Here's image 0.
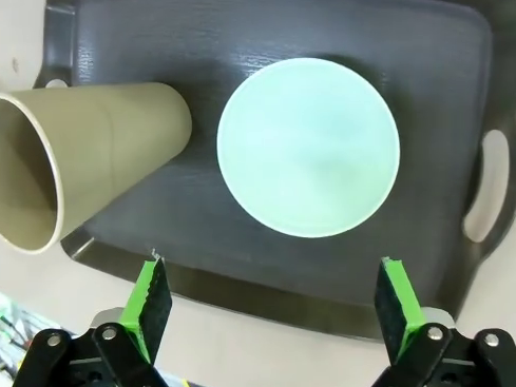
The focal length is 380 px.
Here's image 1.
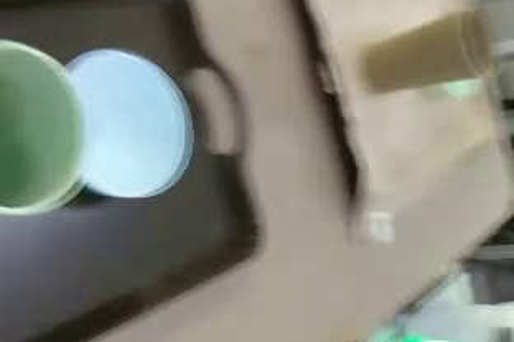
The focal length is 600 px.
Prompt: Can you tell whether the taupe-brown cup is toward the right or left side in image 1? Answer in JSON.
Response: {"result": "right"}

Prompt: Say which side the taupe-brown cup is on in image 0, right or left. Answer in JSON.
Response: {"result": "left"}

